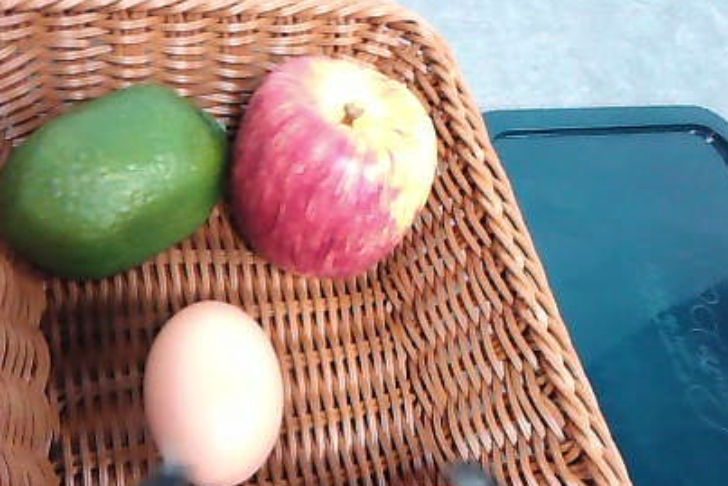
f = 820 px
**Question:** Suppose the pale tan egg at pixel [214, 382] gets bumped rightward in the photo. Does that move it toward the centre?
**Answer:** yes

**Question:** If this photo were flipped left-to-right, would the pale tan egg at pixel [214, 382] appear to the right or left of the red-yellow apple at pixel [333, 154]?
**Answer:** right

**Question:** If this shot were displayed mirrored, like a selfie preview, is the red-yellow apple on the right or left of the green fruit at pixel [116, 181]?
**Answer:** left

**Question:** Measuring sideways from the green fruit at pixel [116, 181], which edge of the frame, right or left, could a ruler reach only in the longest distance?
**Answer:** right

